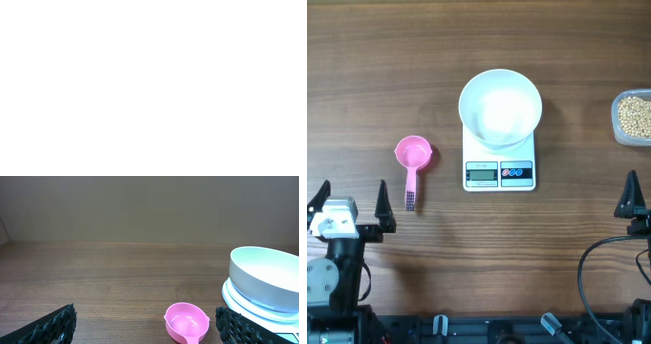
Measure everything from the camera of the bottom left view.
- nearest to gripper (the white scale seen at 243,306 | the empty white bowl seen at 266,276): white scale
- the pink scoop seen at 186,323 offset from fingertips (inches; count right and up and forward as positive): 2.8, -6.3, 5.2
